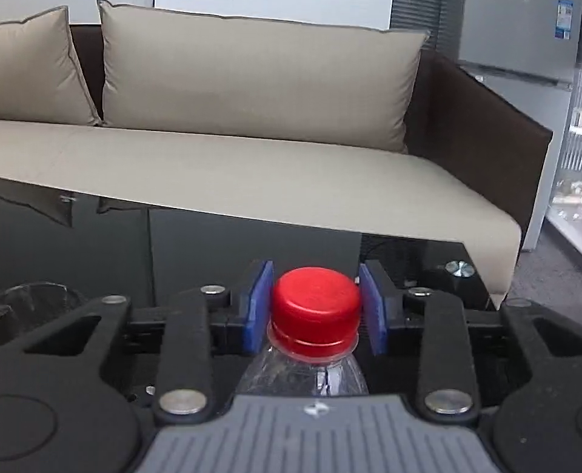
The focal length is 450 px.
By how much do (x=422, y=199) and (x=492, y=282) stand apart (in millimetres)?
252

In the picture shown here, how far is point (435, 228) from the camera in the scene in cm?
87.1

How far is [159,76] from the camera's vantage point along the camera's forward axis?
4.275ft

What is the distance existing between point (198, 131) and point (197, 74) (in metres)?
0.18

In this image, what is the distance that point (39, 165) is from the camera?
84.8 centimetres

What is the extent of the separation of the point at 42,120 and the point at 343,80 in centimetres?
97.8

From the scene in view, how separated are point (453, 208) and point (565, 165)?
113.4 cm

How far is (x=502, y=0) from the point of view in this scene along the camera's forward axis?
1.39m

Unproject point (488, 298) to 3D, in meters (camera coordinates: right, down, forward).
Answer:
(0.250, 0.085, 0.539)

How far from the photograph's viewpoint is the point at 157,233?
630 millimetres

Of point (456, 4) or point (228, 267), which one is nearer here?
point (228, 267)

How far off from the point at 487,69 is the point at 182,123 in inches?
45.09

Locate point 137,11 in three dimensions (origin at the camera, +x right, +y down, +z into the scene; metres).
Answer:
(-0.509, -0.704, 1.265)

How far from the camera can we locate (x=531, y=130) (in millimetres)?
903

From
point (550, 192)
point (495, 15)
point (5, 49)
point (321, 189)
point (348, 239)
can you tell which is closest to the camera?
point (348, 239)

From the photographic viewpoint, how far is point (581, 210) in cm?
164.5

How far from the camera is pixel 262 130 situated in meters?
1.40

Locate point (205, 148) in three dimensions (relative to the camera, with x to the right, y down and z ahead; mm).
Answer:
(-217, -220, 1117)

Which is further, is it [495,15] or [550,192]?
[550,192]

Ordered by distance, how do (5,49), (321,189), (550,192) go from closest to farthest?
(321,189) < (5,49) < (550,192)

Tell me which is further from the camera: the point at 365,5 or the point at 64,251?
the point at 365,5

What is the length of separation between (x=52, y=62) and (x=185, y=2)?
0.74 m

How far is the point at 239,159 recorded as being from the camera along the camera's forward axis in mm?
1046
